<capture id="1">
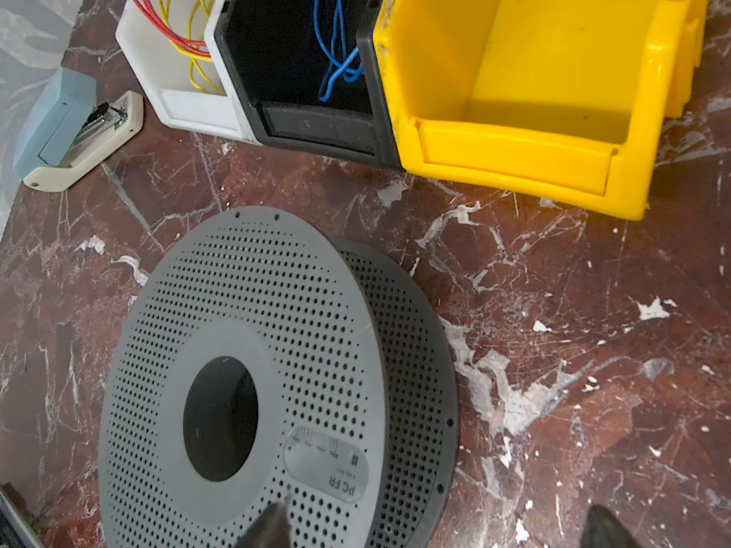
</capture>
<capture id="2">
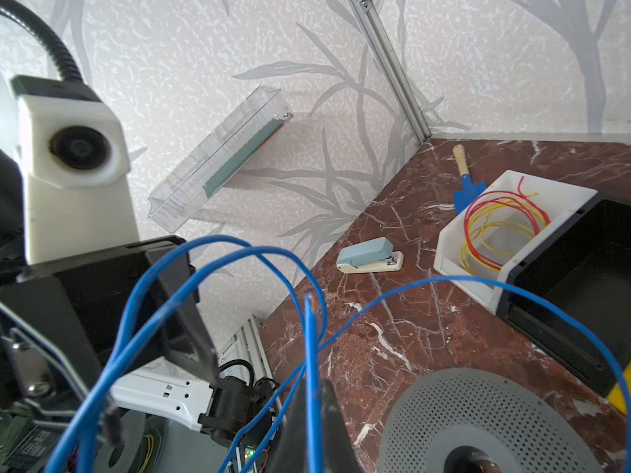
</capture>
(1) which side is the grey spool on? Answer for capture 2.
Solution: Right.
